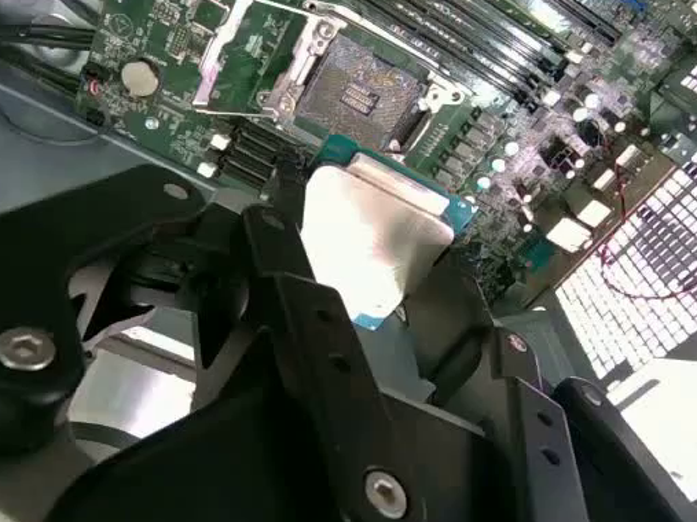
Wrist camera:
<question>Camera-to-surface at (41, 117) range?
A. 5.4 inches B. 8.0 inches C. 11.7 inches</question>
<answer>C</answer>
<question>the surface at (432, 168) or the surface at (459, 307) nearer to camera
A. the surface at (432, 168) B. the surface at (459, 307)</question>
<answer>B</answer>
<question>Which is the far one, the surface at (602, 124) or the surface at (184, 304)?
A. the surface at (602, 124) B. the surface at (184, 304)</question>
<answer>A</answer>
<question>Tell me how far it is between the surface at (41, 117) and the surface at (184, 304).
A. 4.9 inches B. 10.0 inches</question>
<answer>B</answer>
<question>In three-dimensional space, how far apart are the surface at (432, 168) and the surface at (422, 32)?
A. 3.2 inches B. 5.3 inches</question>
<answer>A</answer>
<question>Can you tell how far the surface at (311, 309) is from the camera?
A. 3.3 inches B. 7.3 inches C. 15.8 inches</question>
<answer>A</answer>
